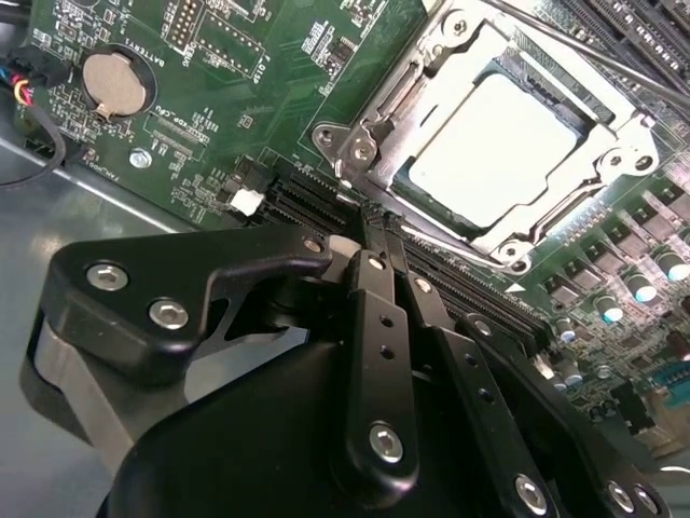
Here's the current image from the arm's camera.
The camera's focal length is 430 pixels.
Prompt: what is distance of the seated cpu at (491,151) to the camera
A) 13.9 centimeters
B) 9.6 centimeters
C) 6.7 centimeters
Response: A

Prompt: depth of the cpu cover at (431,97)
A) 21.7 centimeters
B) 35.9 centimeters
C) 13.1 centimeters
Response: C

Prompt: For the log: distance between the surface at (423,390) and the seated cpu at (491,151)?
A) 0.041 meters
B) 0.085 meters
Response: B

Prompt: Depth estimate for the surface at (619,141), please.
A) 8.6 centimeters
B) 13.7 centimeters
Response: B

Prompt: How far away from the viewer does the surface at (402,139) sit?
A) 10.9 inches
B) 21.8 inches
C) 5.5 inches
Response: C

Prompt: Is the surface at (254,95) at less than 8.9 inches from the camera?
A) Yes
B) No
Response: A

